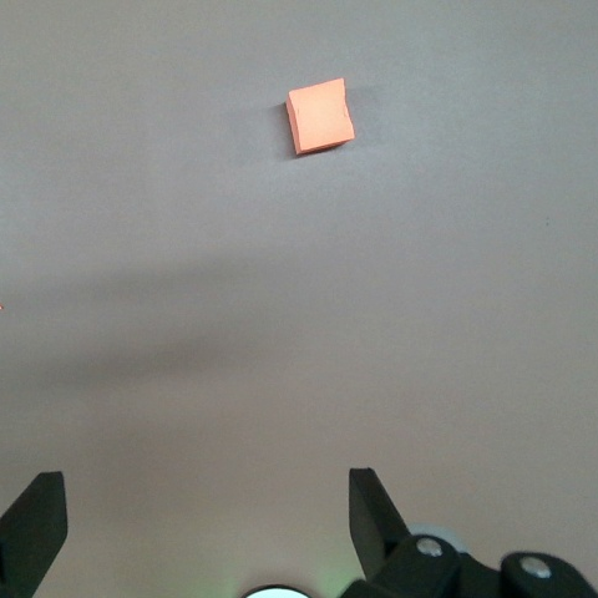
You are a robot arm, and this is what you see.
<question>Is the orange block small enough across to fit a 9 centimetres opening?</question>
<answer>yep</answer>
